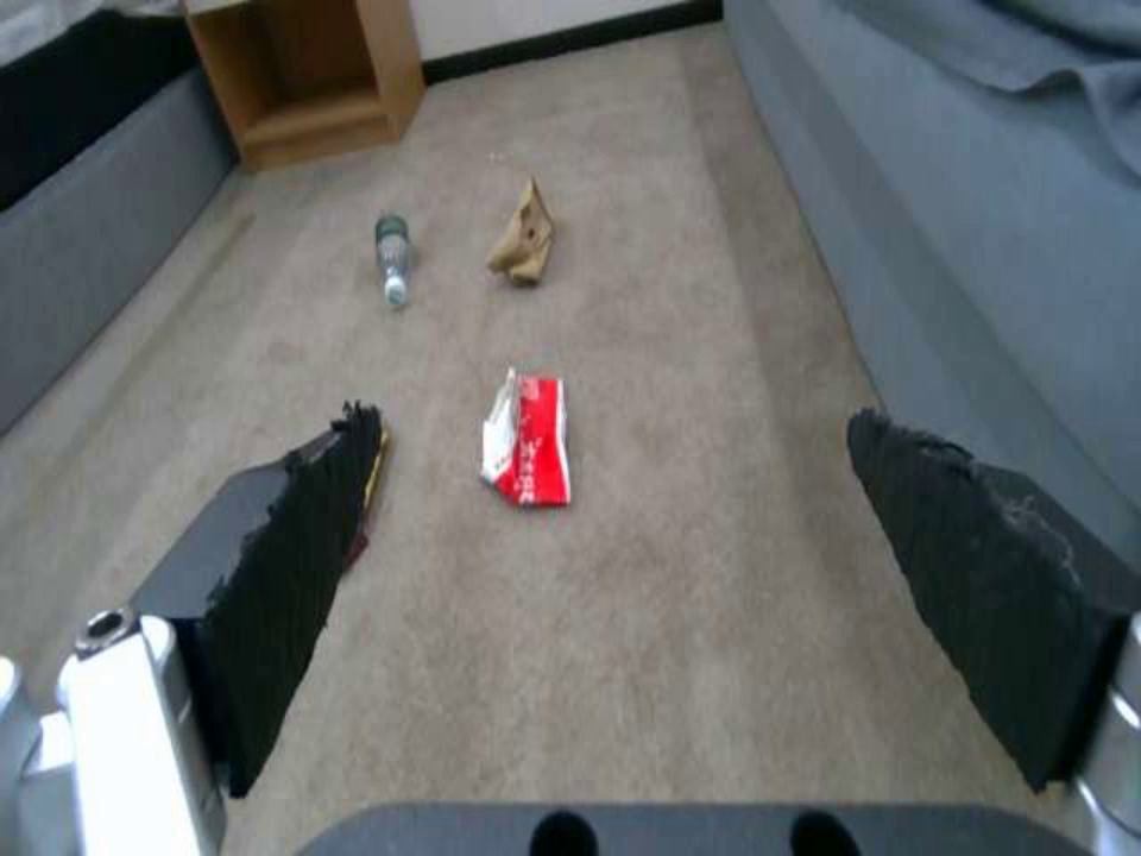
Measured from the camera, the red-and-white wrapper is 669 mm away.
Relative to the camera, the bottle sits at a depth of 951 mm.
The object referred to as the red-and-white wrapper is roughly 159 mm long.
